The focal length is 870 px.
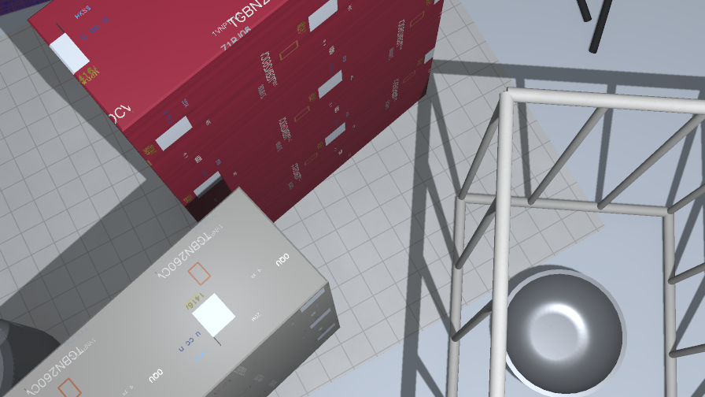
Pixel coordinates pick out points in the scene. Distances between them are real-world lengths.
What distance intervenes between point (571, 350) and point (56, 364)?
34.3 cm

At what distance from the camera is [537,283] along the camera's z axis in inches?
22.85

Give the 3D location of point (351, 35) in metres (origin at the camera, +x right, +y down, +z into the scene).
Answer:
(-0.001, -0.080, 0.432)

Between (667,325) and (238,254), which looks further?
(667,325)

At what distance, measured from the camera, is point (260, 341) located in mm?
390

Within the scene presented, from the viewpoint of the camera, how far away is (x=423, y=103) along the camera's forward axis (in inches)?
24.97

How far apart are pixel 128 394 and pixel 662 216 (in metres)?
0.391

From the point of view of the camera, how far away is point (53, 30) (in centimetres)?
34.7

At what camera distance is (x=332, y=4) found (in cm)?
38.5

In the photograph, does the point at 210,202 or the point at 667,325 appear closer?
the point at 210,202

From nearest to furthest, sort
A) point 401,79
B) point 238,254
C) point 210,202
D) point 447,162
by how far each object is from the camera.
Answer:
point 238,254 < point 210,202 < point 401,79 < point 447,162

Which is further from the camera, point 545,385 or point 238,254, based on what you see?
point 545,385

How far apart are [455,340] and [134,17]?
0.321 meters

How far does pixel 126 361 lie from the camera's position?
38.8cm

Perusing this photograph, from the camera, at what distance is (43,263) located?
60.9cm

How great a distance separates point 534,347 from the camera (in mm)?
586

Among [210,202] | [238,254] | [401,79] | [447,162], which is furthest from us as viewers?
[447,162]

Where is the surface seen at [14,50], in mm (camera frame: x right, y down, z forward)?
(-251, -110, 648)

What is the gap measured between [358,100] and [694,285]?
270mm

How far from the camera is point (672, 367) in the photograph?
1.896ft

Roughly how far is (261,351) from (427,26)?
217 millimetres

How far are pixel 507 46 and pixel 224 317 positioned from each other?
1.138 feet

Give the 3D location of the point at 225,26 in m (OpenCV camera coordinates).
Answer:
(-0.050, -0.068, 0.347)
